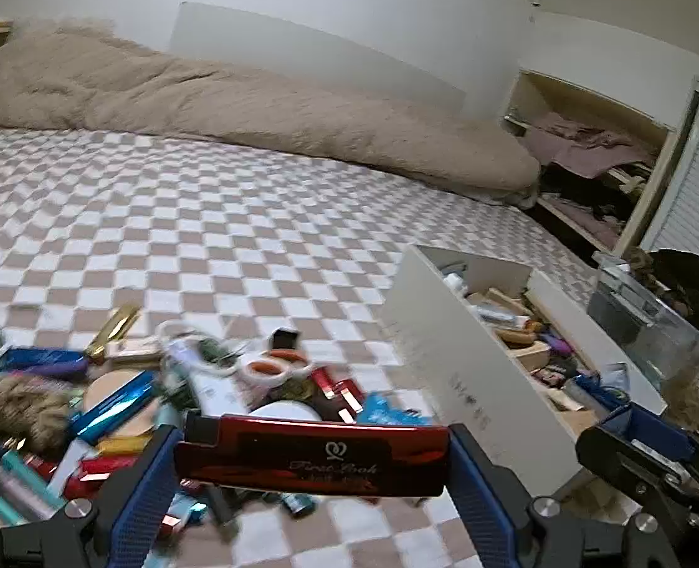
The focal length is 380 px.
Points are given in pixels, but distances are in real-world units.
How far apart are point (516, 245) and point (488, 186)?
0.326 meters

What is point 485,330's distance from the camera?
0.320 m

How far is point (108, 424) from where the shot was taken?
21.3 centimetres

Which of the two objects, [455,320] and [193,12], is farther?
[193,12]

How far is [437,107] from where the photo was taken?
1442mm

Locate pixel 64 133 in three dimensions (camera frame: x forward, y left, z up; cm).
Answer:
(69.4, 67.5, 39.7)

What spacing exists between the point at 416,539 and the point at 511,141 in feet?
4.800

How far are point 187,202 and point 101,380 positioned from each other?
1.311 feet

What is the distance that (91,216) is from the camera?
0.461 metres

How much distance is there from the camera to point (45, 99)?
65.1 centimetres

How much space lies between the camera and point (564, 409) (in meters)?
0.319

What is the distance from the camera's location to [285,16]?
1052mm

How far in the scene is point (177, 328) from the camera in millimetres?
344

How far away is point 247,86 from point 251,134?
6.96 inches

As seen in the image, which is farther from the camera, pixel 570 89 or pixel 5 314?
pixel 570 89

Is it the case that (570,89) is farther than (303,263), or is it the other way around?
(570,89)

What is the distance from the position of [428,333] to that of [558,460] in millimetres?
190

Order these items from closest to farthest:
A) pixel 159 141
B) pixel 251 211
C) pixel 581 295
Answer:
pixel 251 211 < pixel 159 141 < pixel 581 295

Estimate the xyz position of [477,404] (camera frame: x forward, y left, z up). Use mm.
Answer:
(320, -117, -105)

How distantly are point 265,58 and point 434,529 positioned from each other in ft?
4.396

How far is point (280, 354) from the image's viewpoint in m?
0.336

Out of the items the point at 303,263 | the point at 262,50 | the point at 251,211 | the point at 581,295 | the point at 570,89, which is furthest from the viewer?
the point at 570,89

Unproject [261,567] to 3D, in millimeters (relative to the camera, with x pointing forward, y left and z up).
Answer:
(186, 51, -176)
